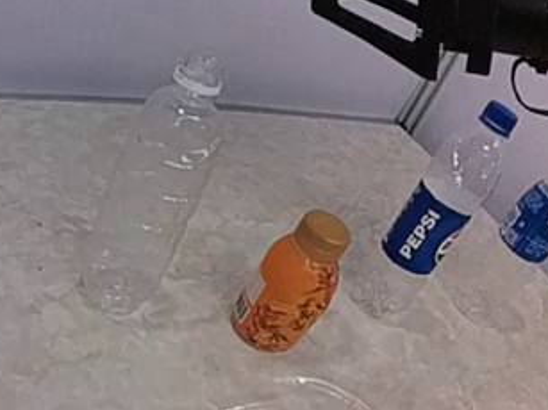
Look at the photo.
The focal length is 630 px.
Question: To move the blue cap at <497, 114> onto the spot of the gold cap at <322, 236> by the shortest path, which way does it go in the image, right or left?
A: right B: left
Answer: B

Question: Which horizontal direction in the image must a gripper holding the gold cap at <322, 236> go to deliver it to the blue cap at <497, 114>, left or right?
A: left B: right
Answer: B

